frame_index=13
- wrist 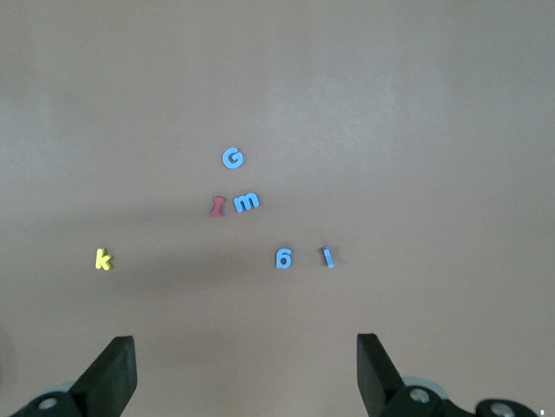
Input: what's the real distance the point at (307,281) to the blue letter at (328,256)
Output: Estimated: 55 mm.
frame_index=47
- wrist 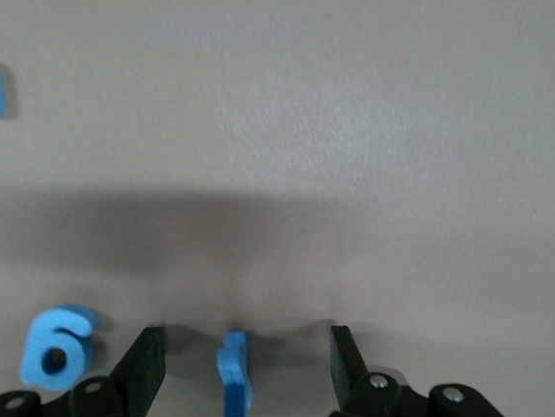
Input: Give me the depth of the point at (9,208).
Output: It's 146 mm away.
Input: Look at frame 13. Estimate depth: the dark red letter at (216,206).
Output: I'd say 600 mm.
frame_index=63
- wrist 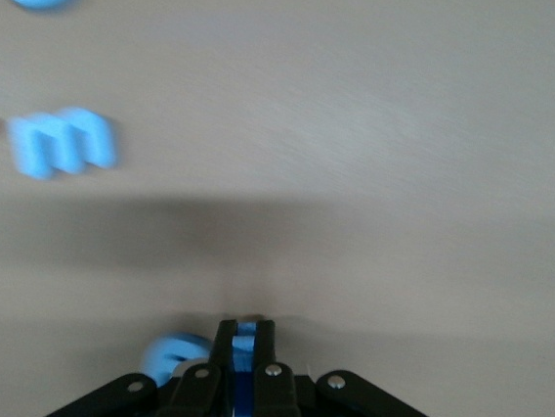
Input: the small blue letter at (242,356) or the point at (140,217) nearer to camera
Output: Going with the small blue letter at (242,356).
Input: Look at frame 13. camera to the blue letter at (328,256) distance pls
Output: Close to 606 mm.
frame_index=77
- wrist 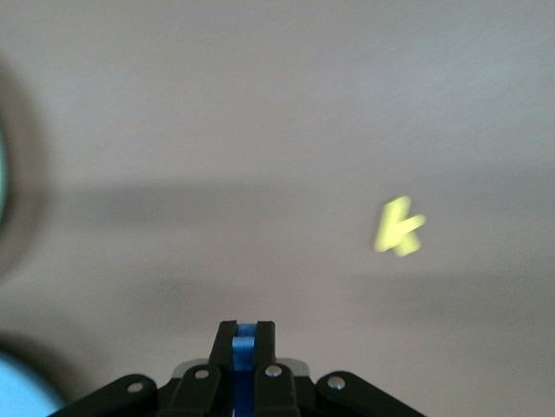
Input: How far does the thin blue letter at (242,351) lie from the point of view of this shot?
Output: Maybe 135 mm.
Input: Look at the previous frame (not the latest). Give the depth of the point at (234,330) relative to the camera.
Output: 149 mm, roughly.
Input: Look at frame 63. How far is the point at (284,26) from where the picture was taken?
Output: 154 mm, roughly.
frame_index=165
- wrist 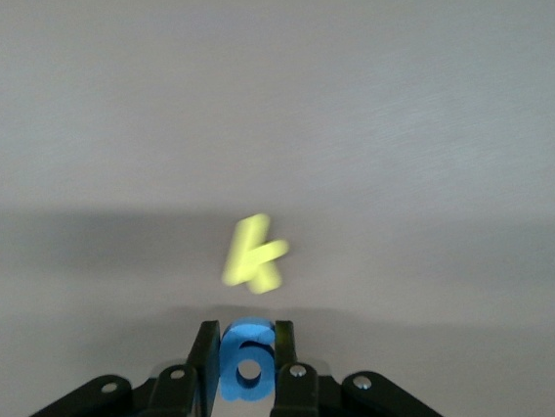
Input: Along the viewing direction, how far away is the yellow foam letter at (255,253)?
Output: 177 mm.
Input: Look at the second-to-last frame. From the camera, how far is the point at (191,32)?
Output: The point at (191,32) sits about 241 mm away.
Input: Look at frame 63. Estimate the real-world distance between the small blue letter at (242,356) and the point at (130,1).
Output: Close to 147 mm.
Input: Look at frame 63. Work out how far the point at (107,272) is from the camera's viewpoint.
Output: I'd estimate 158 mm.
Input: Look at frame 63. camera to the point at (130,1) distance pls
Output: That's 152 mm.
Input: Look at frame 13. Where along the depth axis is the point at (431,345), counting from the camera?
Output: 636 mm or so.
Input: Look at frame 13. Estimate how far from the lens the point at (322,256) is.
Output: 615 mm from the camera.
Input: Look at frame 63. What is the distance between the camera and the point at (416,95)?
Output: About 158 mm from the camera.
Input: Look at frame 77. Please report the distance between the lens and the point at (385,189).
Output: It's roughly 250 mm from the lens.
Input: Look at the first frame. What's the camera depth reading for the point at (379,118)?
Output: The camera is 587 mm from the point at (379,118).
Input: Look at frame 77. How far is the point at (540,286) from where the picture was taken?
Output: That's 256 mm.
